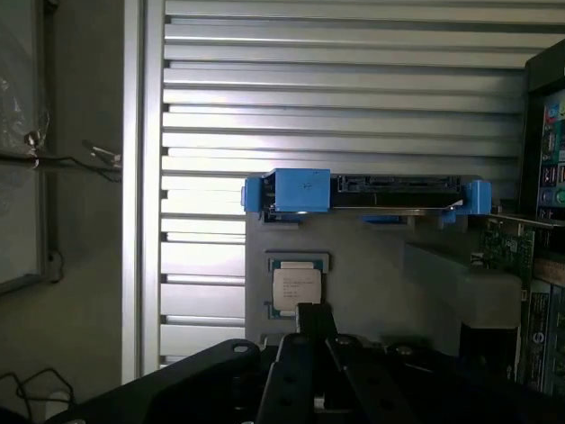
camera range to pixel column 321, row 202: 16.6 centimetres
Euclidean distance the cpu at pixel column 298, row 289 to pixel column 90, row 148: 106.2 centimetres
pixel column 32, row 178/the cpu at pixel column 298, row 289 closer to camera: the cpu at pixel column 298, row 289
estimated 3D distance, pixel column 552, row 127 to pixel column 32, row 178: 123.9 centimetres
